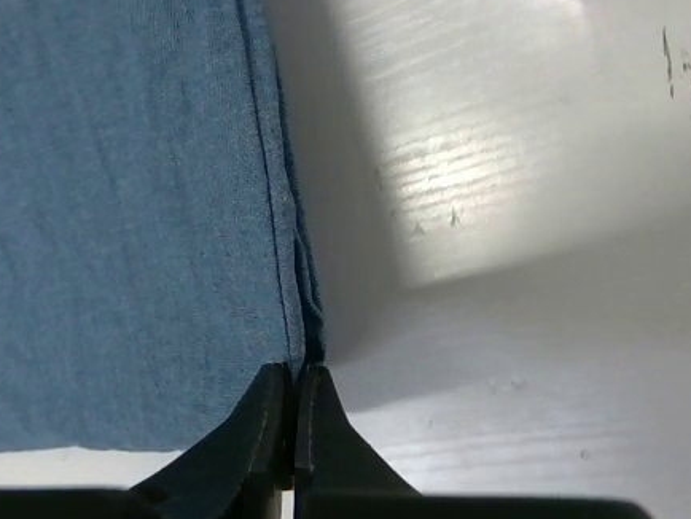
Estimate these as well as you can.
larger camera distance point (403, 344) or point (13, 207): point (13, 207)
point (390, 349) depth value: 175 millimetres
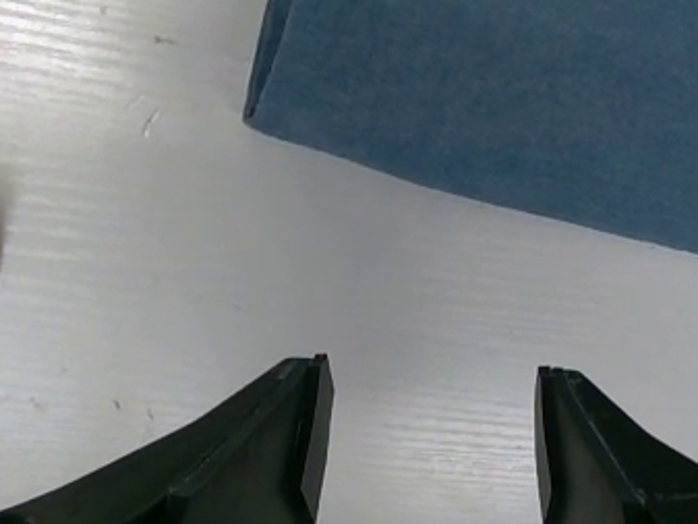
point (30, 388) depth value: 288 millimetres
